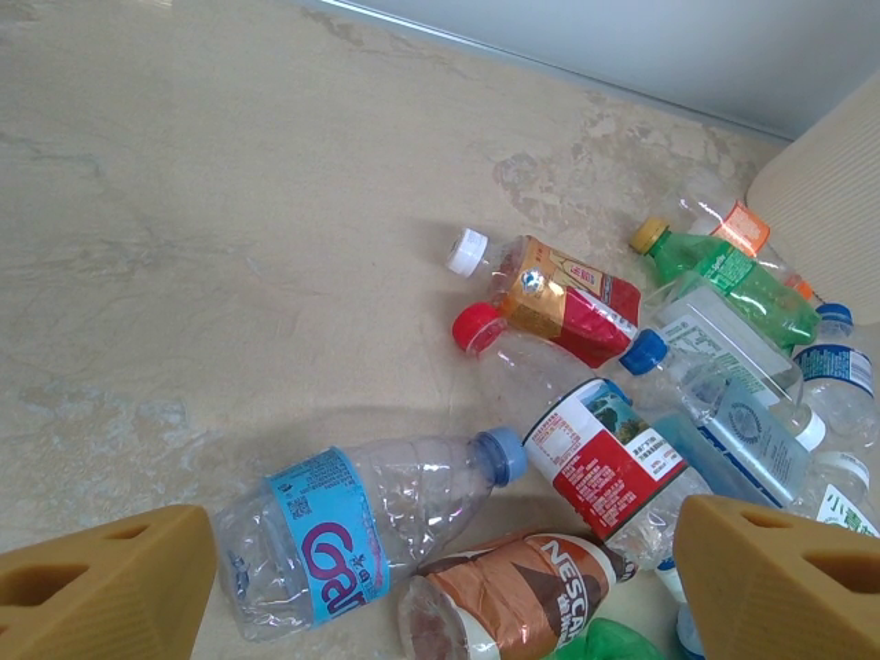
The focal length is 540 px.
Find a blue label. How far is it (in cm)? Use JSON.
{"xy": [332, 538], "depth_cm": 23.0}
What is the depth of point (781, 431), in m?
0.374
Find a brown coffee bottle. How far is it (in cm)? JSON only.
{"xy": [509, 598], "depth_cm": 24.0}
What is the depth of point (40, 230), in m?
0.285
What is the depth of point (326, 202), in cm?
36.6
